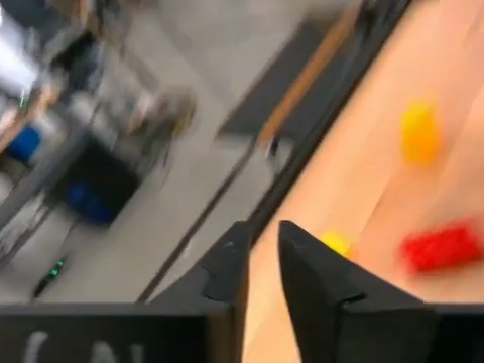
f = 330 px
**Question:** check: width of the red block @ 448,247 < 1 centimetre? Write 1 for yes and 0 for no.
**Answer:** 0

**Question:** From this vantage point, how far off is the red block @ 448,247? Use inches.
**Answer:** It's roughly 10.6 inches from the lens.

